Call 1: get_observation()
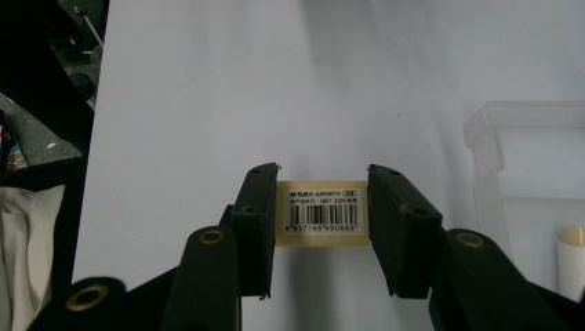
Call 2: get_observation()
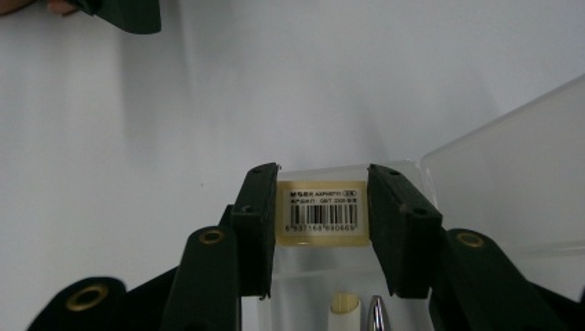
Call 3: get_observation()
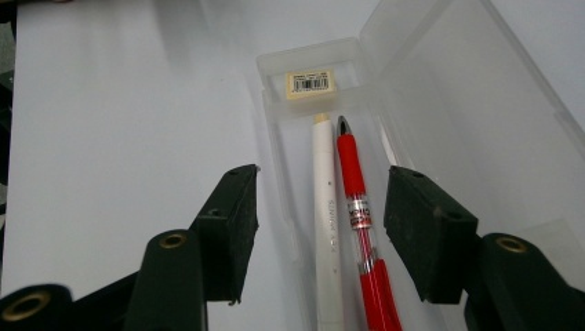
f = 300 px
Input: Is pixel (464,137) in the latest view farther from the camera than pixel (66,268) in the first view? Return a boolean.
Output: false
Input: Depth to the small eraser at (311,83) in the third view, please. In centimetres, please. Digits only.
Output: 19.8
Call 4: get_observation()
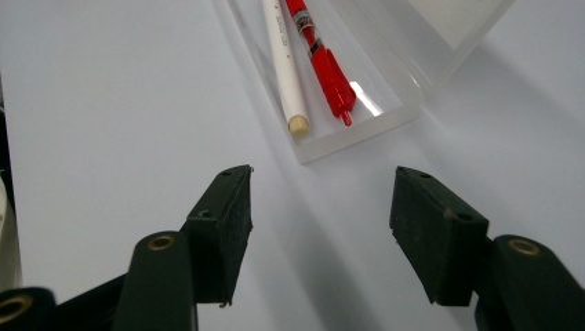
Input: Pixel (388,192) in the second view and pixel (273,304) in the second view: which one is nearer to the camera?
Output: pixel (388,192) in the second view
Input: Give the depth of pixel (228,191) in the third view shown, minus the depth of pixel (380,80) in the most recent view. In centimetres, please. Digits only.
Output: -9.5
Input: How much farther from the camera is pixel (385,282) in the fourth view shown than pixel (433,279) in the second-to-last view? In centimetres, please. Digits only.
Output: 5.9
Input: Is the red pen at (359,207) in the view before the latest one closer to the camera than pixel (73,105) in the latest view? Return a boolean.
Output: true
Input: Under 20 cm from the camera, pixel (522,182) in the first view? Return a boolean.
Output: true
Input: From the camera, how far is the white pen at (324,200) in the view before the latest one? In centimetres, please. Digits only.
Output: 17.0
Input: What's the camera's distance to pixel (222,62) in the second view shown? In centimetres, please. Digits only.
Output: 17.8
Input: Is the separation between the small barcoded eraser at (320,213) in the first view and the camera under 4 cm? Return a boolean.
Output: false
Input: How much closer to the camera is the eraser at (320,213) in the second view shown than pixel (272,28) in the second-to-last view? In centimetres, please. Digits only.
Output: 15.0
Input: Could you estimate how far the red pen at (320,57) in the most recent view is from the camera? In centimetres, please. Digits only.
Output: 17.8
